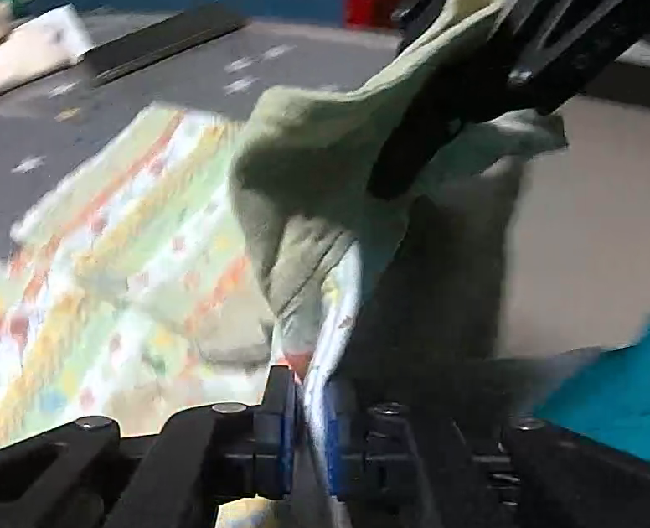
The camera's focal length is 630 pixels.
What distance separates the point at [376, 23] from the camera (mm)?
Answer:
Approximately 1389 millimeters.
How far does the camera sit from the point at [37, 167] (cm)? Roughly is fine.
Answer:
Approximately 45 centimeters.
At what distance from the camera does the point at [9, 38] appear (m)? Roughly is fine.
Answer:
Approximately 0.60 meters.
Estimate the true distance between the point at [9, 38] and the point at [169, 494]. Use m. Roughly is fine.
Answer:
Approximately 0.69 meters.
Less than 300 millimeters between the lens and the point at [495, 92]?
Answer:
Yes.
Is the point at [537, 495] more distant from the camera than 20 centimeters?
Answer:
No.
